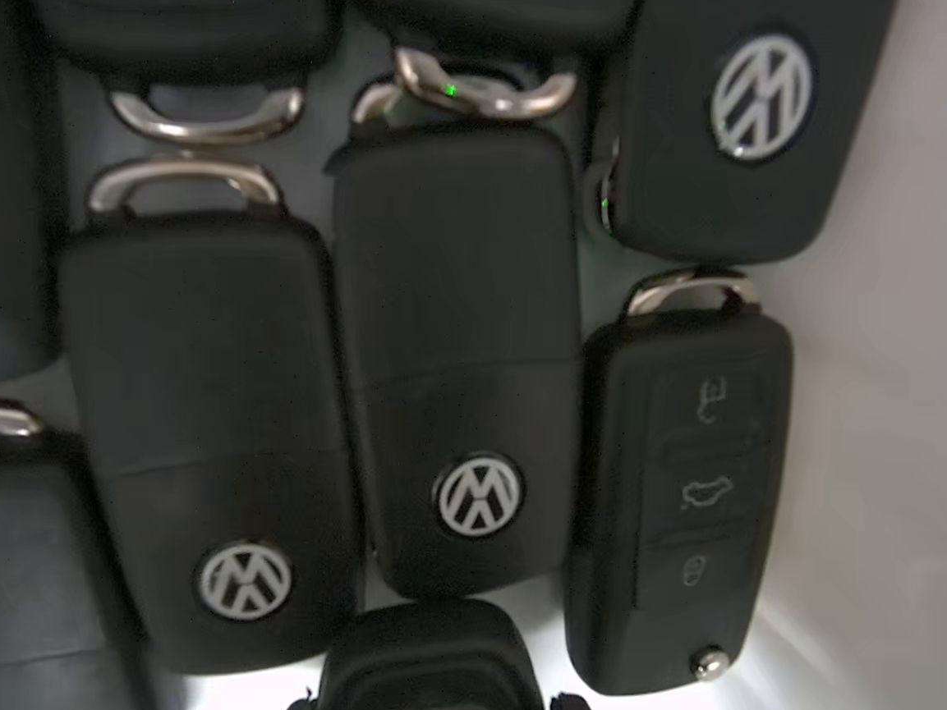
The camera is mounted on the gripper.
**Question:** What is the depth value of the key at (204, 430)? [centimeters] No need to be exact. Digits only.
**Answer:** 7

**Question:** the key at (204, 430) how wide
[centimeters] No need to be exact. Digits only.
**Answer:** 3

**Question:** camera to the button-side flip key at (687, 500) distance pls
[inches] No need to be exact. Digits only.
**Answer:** 3

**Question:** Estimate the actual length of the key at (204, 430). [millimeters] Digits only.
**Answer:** 58

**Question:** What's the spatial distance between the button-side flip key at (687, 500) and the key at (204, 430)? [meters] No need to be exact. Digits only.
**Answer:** 0.07

